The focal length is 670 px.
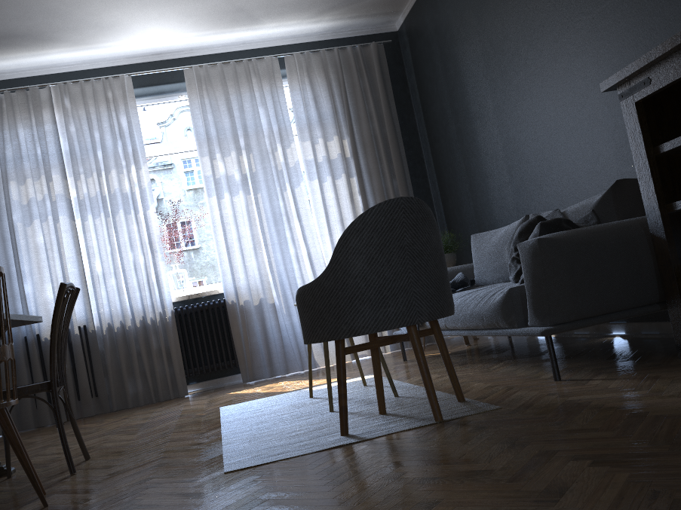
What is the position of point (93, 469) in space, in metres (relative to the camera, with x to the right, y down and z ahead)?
(-1.05, 0.91, 2.79)

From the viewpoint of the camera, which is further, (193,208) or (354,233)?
(193,208)

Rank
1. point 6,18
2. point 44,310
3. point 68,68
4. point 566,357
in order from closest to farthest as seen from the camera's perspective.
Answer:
point 566,357 → point 6,18 → point 44,310 → point 68,68

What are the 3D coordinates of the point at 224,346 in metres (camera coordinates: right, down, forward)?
(-1.01, 0.80, 5.78)

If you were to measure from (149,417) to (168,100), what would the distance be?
3.05 meters

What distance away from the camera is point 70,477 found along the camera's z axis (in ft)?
8.83

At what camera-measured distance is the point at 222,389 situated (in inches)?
214

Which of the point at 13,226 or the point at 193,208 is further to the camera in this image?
the point at 193,208

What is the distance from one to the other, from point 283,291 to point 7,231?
7.57 ft

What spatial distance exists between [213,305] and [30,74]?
253 cm

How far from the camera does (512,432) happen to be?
78.3 inches

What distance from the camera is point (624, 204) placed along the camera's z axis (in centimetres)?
313

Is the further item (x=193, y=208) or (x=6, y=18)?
(x=193, y=208)

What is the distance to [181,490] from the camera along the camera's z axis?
2083 millimetres

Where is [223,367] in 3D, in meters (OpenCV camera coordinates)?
(-1.00, 0.96, 5.66)

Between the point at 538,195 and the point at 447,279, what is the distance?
2091 millimetres

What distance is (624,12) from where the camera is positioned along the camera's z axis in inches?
130

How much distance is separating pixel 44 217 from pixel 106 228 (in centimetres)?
50

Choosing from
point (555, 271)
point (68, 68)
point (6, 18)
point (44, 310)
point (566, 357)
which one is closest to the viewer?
point (555, 271)

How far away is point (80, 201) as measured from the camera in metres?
5.48

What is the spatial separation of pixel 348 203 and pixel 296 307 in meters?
1.05

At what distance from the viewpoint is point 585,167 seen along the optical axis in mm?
3839

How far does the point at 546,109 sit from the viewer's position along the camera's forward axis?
413cm
